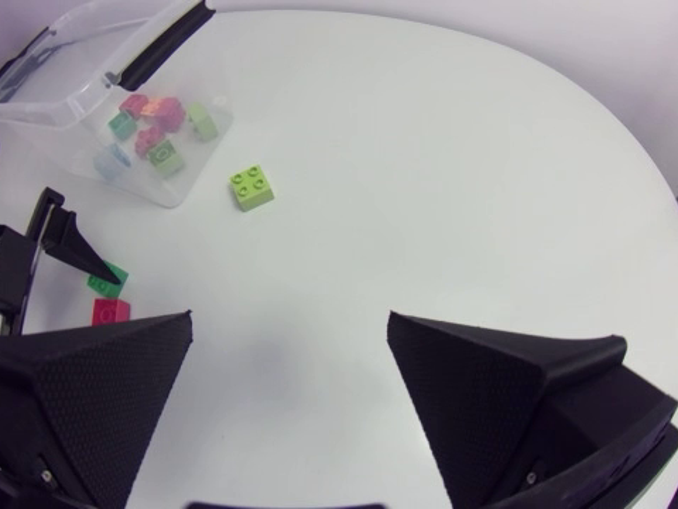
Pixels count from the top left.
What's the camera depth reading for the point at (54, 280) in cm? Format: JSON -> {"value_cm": 26}
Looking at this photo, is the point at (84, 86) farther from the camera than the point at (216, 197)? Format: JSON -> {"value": false}
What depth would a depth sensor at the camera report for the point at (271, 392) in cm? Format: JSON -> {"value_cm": 23}
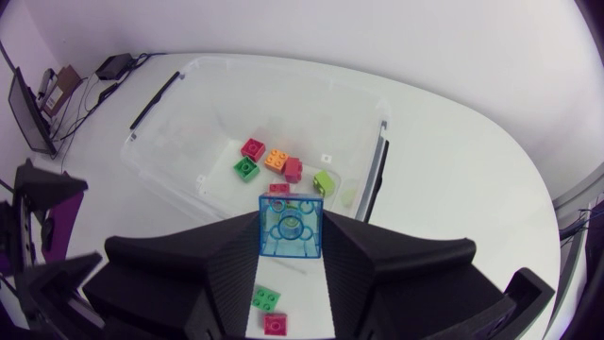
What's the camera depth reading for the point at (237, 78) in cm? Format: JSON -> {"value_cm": 27}
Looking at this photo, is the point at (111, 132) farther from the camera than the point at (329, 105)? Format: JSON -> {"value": true}
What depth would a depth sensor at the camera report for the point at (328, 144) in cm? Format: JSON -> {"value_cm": 30}
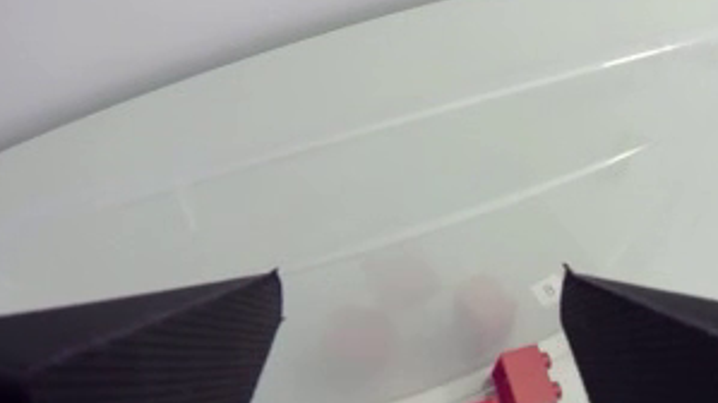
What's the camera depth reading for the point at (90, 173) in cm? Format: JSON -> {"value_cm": 37}
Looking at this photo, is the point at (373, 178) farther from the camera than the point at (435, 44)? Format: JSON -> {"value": false}
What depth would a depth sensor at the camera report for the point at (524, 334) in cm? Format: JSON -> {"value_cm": 26}
